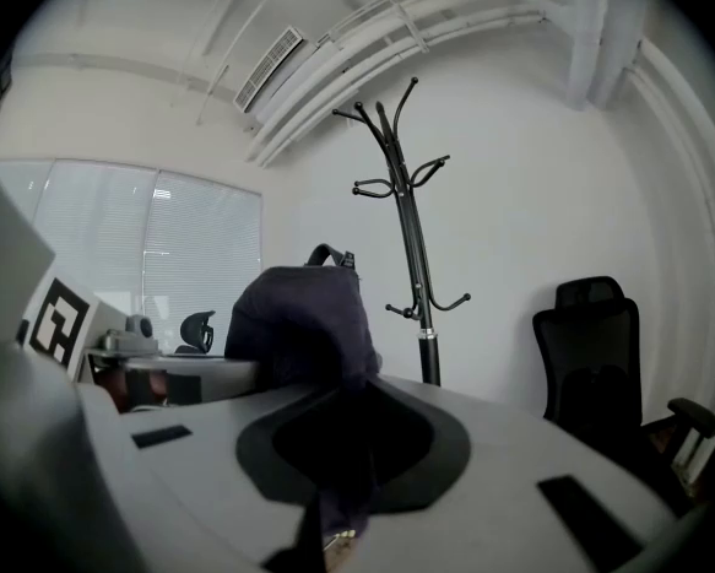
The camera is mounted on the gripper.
Roughly how much farther back than point (x=491, y=328) is point (x=435, y=220)?
1: 6 cm 2: 27 cm 3: 17 cm 4: 10 cm
3
Could you work out the distance between point (x=435, y=220) and point (x=491, y=328)?
1: 68 cm 2: 34 cm
1
What's the distance to the stand at (x=410, y=216) from the camera position?
1: 45 cm 2: 28 cm
1
Point (x=309, y=223): less than 100 cm from camera?
1: Yes 2: No
2
Between the stand at (x=410, y=216) and point (x=374, y=313), how far is it?
1: 92 cm 2: 40 cm 3: 140 cm 4: 60 cm
1
What's the distance between point (x=309, y=223) and point (x=189, y=302)?
1: 131 cm 2: 66 cm
1
Tell me which of point (x=189, y=302) and point (x=232, y=207) sits nearer to the lens.
1: point (x=232, y=207) 2: point (x=189, y=302)
2
